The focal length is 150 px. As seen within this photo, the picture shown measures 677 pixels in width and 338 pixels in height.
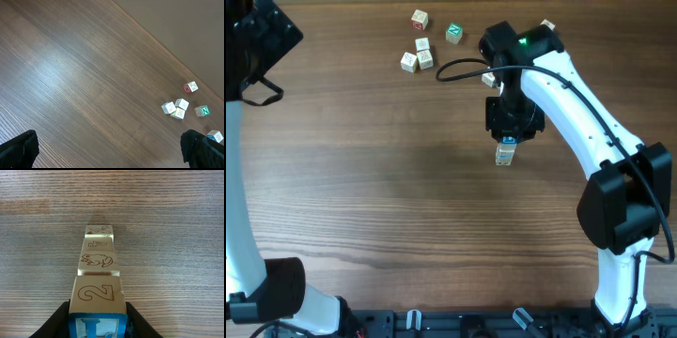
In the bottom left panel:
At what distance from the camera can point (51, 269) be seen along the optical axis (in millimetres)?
213

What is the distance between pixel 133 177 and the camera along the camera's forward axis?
16.0 cm

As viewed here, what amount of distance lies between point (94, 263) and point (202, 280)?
0.20 meters

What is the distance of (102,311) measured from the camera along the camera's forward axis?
0.245 feet

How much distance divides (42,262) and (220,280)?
26.7cm

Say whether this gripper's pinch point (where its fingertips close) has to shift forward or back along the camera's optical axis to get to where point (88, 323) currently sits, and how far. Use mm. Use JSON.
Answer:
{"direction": "back", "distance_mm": 18}

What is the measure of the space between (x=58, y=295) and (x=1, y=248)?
0.359 ft

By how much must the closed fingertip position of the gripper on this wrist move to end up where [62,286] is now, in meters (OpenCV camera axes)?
(-0.068, 0.015, 0.135)

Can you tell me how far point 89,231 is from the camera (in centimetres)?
16.2

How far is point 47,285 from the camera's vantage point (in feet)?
0.74

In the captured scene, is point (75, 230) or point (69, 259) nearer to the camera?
point (75, 230)

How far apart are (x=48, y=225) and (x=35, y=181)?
49 millimetres

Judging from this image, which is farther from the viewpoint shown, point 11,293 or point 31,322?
point 31,322

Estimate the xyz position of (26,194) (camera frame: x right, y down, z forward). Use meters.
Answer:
(-0.095, -0.066, 0.158)

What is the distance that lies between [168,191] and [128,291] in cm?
15.2

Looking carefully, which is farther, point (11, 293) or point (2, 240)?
point (11, 293)

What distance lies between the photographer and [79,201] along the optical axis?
6.58 inches

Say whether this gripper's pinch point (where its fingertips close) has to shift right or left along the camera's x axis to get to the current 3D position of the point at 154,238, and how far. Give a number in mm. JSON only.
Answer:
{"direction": "right", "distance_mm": 63}

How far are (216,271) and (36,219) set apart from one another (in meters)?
0.26

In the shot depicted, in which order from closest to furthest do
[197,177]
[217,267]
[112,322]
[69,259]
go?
[112,322] < [197,177] < [69,259] < [217,267]

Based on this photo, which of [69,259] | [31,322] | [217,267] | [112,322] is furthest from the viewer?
[31,322]

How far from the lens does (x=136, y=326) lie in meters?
0.07

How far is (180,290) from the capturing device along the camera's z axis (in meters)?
0.25

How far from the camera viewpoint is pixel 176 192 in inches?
6.75

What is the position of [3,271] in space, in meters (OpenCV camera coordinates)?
(-0.160, 0.026, 0.208)

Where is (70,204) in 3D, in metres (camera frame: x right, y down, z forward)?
(-0.047, -0.056, 0.168)

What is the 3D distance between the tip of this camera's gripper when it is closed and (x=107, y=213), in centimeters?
11.6
